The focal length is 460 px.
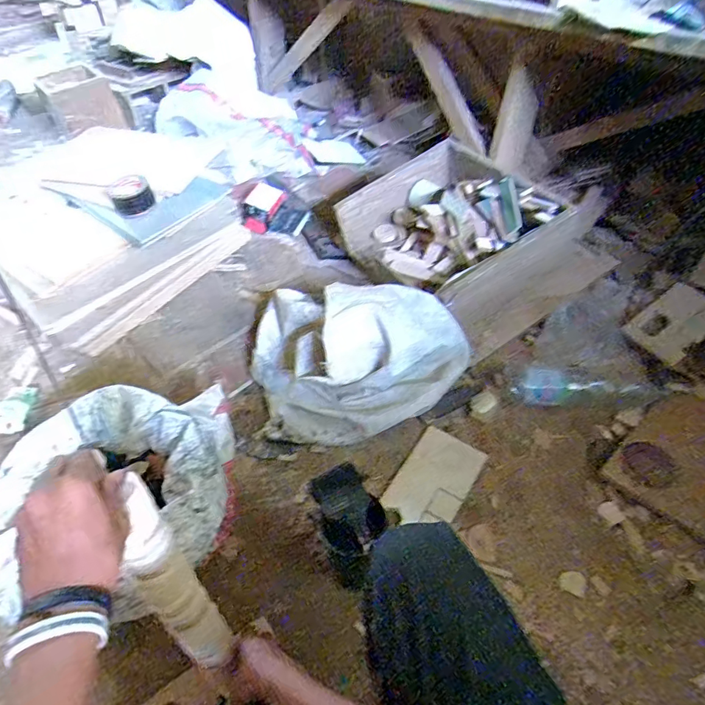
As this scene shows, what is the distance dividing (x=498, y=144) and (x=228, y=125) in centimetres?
91.1

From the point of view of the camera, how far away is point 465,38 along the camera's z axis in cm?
127.6

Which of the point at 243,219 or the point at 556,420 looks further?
the point at 243,219

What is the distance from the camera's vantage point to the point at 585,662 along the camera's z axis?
69.2 centimetres

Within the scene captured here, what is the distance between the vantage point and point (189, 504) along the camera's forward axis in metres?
0.669

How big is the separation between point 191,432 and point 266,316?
41.1cm

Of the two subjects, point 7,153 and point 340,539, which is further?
point 7,153

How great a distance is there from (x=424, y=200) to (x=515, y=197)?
261mm

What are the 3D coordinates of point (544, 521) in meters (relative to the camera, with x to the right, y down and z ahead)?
(0.351, 0.310, 0.838)

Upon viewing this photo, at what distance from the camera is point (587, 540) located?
2.659ft

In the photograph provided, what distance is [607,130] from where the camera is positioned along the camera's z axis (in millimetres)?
1180

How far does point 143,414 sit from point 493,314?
31.96 inches

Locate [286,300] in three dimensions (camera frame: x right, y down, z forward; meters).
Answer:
(-0.151, -0.120, 1.062)

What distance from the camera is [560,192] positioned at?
56.21 inches

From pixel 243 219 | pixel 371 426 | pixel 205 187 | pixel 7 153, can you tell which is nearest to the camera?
pixel 371 426

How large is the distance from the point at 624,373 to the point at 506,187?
1.697ft

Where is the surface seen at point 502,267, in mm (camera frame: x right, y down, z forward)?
(365, -207, 1121)

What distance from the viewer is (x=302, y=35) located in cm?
169.0

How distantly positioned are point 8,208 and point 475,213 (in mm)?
1284

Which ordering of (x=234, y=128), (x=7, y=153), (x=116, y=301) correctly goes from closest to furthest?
(x=116, y=301), (x=234, y=128), (x=7, y=153)

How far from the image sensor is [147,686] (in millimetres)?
640

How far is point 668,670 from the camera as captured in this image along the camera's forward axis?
67.4cm

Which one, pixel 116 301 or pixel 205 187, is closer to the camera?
pixel 116 301
